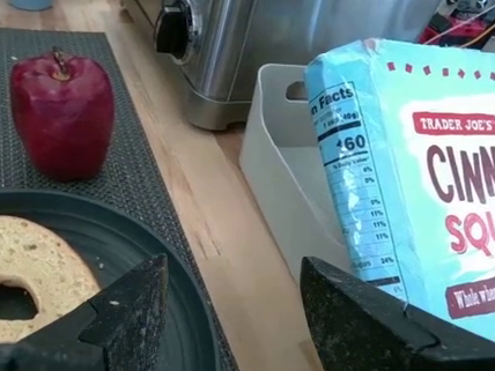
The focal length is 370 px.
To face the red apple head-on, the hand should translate 9.2 centimeters left and 4.1 centimeters up.
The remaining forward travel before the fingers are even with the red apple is 12.8 centimeters.
